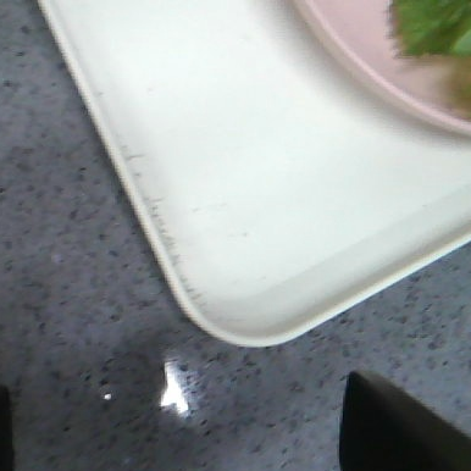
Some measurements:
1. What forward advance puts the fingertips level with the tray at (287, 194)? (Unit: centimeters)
11.8 centimeters
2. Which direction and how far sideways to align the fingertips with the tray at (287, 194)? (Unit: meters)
right 0.044 meters
